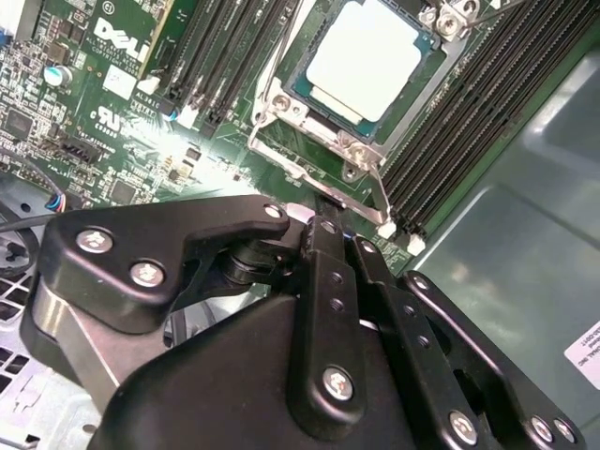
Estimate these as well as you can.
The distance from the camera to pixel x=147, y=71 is 15.5 cm.
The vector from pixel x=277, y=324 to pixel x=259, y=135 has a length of 13.5 cm.
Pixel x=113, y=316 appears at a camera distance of 6.6 cm.
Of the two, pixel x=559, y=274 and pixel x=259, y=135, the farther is pixel x=259, y=135.
